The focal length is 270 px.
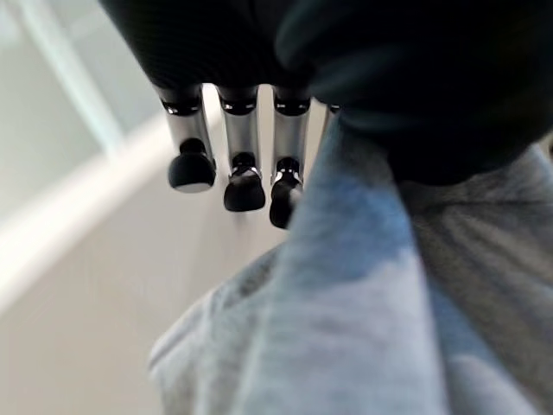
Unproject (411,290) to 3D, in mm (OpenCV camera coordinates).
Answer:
(32, 17, 67)

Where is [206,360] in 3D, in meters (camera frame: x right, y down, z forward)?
(-0.017, 0.031, 0.061)

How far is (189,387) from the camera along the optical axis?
61mm

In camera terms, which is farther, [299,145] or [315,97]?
[299,145]

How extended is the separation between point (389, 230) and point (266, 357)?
0.042 metres

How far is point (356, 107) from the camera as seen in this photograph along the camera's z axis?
0.068m

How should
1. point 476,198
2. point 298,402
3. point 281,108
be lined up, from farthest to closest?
point 281,108 > point 476,198 > point 298,402

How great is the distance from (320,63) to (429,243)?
0.060 meters

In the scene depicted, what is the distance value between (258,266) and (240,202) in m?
0.065

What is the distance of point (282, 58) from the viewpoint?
0.209 feet

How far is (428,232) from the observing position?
0.086 meters

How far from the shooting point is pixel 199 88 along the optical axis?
0.334 ft

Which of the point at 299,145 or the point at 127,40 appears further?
the point at 299,145

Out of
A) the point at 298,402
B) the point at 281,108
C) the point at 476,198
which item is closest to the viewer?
the point at 298,402

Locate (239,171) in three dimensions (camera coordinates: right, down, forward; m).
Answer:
(-0.021, -0.025, 0.133)

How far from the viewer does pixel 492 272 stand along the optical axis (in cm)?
7.6

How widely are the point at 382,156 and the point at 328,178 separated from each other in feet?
0.058

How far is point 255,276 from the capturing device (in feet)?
0.235

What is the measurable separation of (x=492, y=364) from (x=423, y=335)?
0.066ft

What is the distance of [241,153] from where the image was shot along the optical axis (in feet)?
0.449

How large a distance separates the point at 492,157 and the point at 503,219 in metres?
0.019

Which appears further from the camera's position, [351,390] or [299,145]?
[299,145]

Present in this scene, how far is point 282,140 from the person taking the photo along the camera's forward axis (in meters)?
0.139
